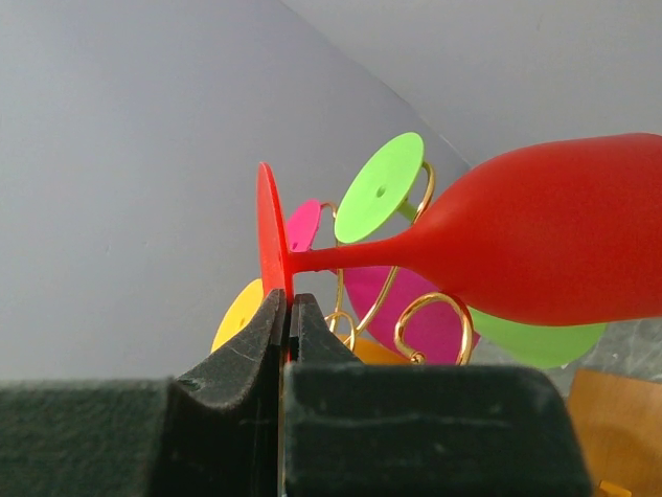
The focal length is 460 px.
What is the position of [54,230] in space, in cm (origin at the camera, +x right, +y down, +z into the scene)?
(-37.5, -2.4, 59.7)

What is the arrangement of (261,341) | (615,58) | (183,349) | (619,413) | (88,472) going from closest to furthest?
(88,472) < (261,341) < (619,413) < (615,58) < (183,349)

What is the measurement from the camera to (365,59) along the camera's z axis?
72.1 cm

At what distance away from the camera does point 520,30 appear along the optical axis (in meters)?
0.492

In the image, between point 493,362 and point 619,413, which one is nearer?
point 619,413

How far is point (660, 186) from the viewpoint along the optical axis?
16.3 cm

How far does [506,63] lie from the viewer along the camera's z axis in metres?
0.552

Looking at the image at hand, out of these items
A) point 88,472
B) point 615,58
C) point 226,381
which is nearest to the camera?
point 88,472

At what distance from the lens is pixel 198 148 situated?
25.96 inches

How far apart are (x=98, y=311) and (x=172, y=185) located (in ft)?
0.679

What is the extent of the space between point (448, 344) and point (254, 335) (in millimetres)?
285

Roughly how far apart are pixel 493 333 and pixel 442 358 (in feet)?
0.231

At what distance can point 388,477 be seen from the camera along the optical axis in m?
0.030

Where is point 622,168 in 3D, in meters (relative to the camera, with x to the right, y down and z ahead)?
(0.105, -0.029, 0.167)

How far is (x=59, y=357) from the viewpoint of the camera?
2.023 feet

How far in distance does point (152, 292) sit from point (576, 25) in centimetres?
61.3

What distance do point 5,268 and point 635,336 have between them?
74.3cm

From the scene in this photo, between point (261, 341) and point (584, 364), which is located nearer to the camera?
point (261, 341)

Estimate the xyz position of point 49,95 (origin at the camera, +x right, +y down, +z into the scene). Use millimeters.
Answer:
(-372, -202, 578)

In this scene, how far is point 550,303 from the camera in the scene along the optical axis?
0.171 metres

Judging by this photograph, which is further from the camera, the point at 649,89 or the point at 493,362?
the point at 493,362

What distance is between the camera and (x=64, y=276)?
60.8cm

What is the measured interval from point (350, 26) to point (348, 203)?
1.542ft
